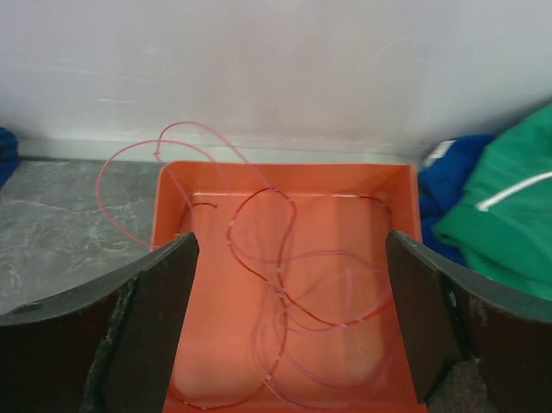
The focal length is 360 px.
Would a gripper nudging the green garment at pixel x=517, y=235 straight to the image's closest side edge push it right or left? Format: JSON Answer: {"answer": "right"}
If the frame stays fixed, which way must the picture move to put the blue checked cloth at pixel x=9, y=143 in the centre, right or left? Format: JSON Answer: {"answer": "right"}
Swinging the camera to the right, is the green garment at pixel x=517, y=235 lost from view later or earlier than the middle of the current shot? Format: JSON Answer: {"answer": "later"}
